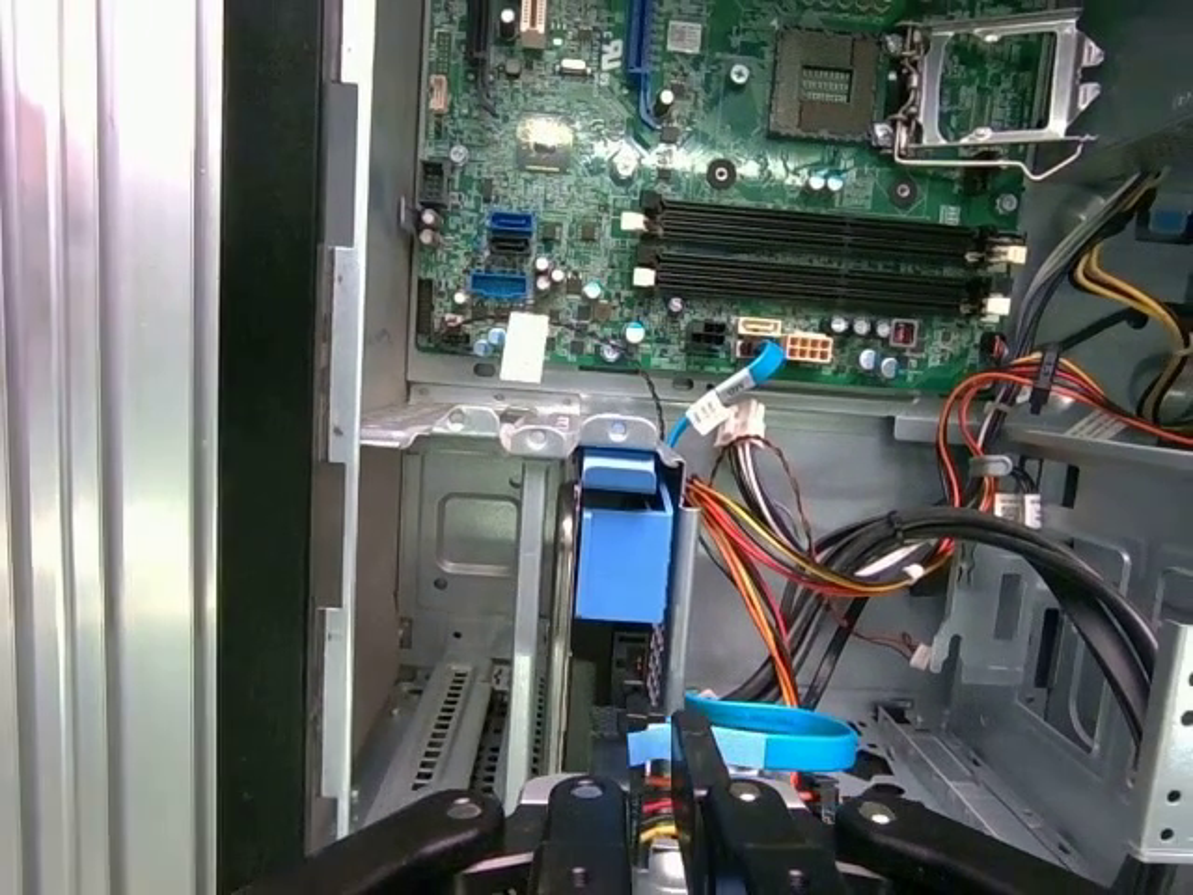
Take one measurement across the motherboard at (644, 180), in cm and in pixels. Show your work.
True size: about 24.0 cm
Endpoints: (420, 170), (1018, 198)
Size in pixels = sqrt((1018 - 420)^2 + (198 - 170)^2) = 599 px
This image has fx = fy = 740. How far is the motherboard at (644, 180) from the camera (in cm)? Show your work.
Distance from the camera = focal length * true size / size in pixels = 740 * 24.0 / 599 = 29.6 cm
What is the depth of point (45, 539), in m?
0.323
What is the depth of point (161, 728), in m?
0.337
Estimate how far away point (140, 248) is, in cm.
30.9
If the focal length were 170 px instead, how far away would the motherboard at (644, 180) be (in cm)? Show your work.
Distance from the camera = focal length * true size / size in pixels = 170 * 24.0 / 599 = 6.8 cm
